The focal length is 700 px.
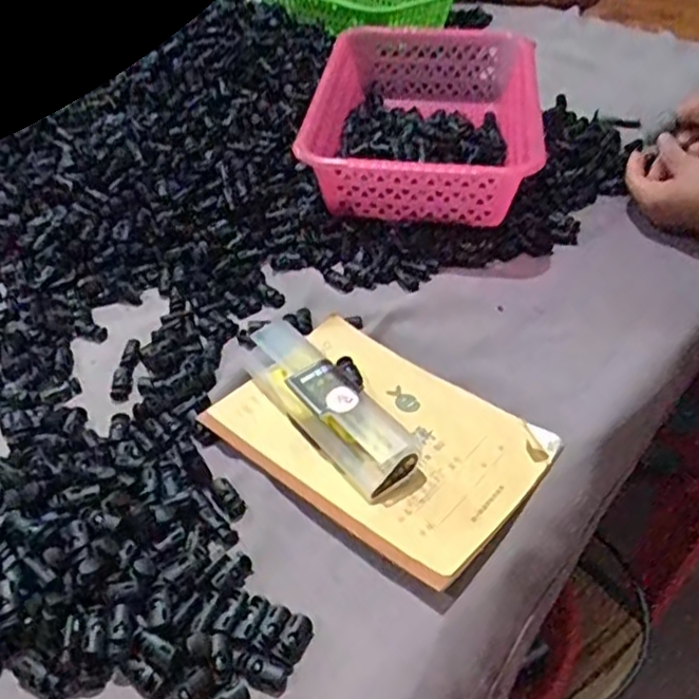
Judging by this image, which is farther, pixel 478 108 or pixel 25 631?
pixel 478 108

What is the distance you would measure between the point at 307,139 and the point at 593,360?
1.014ft

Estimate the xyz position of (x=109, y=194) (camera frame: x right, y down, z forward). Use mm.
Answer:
(-224, -144, 650)

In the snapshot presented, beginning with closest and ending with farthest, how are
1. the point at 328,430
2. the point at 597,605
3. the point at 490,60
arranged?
1. the point at 328,430
2. the point at 597,605
3. the point at 490,60

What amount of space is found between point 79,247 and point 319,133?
9.58 inches

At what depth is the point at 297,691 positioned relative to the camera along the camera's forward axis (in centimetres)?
36.4

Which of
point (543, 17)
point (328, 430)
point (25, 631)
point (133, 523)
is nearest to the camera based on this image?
point (25, 631)

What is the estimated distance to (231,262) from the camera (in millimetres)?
620

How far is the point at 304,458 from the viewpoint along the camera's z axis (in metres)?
0.465

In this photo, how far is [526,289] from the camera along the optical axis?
1.955ft

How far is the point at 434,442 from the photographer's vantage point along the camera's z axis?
18.72 inches

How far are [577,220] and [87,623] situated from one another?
0.536 m

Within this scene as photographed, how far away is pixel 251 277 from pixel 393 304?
0.427ft

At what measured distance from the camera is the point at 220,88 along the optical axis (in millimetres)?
699

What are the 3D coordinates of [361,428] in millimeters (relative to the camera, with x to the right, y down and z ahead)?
(8, 51, 448)

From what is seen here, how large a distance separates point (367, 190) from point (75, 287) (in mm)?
269

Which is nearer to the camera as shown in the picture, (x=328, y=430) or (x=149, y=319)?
(x=328, y=430)

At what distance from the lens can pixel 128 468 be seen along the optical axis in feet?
1.468

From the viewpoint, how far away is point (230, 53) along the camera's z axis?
72.9 centimetres

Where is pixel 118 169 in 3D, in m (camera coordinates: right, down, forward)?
(-0.219, -0.171, 0.661)

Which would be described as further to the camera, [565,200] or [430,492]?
[565,200]

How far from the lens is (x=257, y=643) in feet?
1.225

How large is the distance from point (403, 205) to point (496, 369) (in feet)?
0.606
